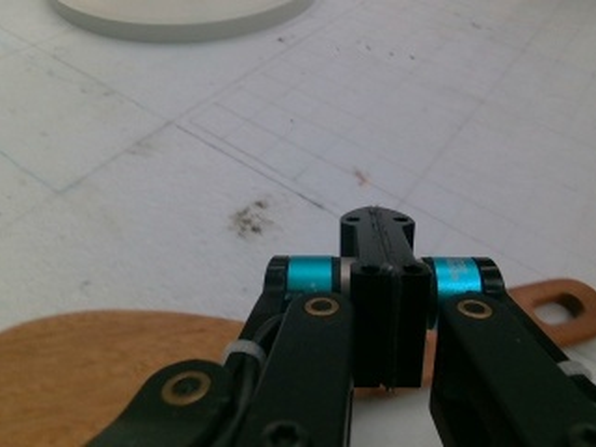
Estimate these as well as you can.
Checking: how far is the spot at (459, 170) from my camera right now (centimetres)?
19.5 centimetres
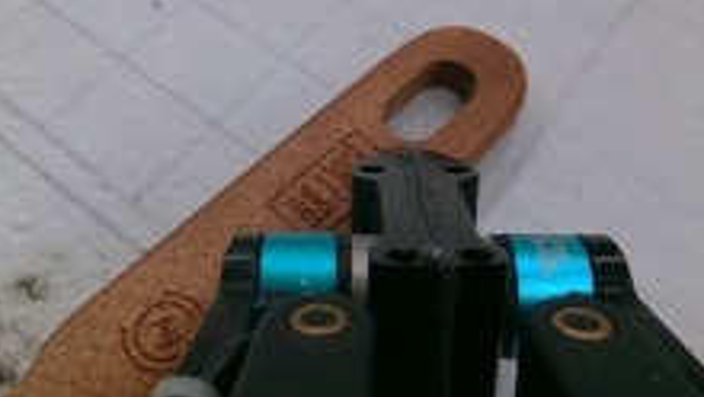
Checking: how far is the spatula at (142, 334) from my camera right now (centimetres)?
8.8 centimetres
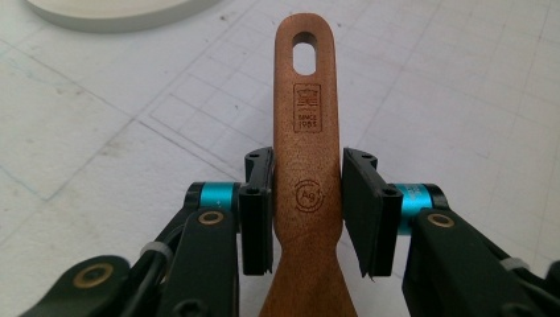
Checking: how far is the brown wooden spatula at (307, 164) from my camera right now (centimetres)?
9.2 centimetres
